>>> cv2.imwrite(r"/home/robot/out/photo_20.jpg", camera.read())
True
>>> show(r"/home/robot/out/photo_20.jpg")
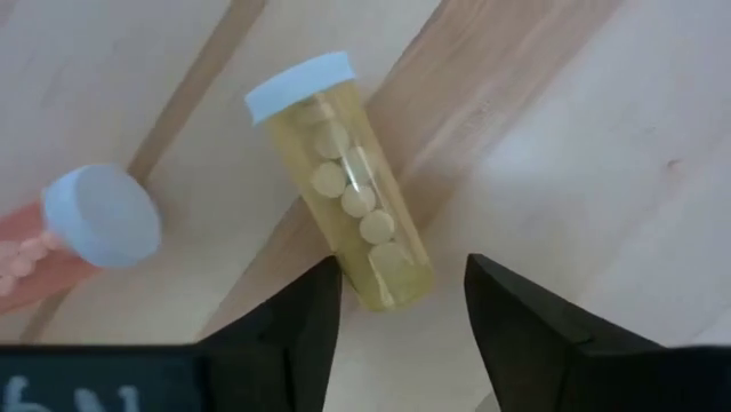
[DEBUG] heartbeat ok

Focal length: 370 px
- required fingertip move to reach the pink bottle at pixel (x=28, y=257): 10.5 centimetres to the left, 0.8 centimetres up, 0.6 centimetres back
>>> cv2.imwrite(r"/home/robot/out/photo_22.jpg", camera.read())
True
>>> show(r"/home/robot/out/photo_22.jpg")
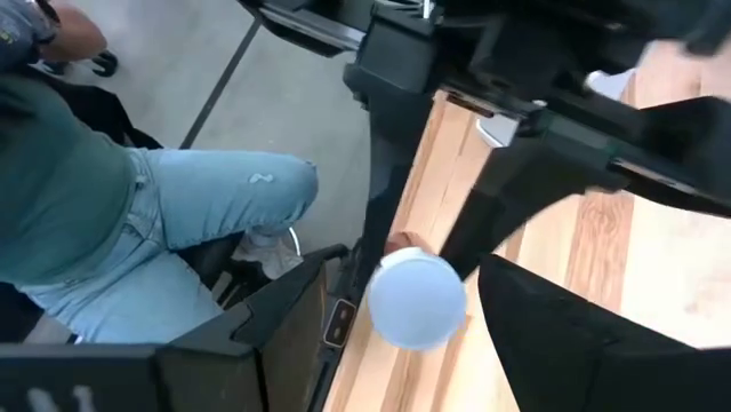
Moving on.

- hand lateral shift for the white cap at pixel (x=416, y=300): 0.4 centimetres to the right
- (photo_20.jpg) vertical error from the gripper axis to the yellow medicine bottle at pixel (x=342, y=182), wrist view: 3.1 centimetres up
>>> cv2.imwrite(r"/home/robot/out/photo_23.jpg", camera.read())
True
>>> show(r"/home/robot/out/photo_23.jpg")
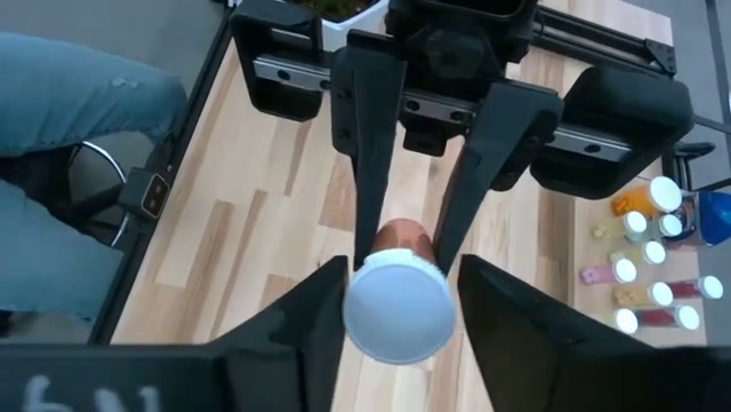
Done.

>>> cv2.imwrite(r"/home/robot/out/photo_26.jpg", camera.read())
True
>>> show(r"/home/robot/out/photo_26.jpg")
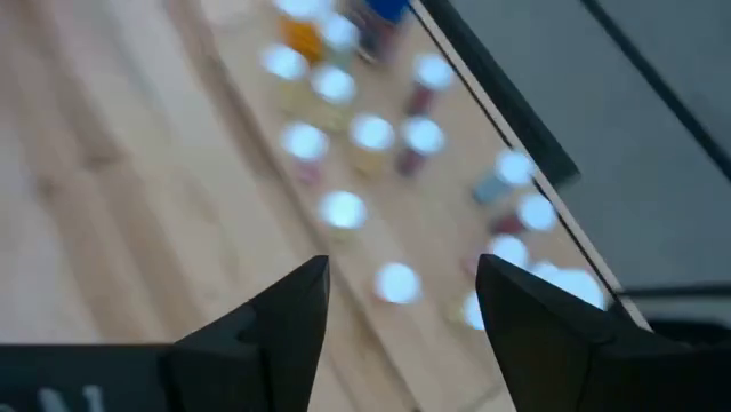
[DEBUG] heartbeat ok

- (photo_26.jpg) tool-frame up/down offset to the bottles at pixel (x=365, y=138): 1.0 centimetres up
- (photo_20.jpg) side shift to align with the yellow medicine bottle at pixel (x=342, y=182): 1.7 centimetres to the left
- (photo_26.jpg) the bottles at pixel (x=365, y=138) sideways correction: 1.4 centimetres to the left
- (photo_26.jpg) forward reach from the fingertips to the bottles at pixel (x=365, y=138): 16.8 centimetres
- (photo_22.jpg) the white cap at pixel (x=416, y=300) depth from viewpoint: 11.7 centimetres
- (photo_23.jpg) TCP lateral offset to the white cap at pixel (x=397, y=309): 0.4 centimetres to the left
